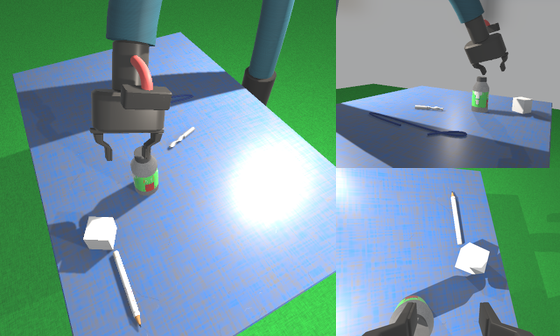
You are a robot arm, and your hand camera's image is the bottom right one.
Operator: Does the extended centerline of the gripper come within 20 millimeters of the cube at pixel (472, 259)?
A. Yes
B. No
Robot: B. No
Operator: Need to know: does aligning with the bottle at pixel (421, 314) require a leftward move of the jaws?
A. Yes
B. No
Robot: A. Yes
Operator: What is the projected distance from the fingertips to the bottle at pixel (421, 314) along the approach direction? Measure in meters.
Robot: 0.020 meters
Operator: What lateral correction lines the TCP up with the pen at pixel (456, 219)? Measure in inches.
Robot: right: 0.7 inches
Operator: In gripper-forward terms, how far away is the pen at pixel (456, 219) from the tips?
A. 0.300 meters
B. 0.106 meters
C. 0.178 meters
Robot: C. 0.178 meters
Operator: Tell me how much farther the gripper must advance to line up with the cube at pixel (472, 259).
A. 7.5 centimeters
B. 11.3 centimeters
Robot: B. 11.3 centimeters
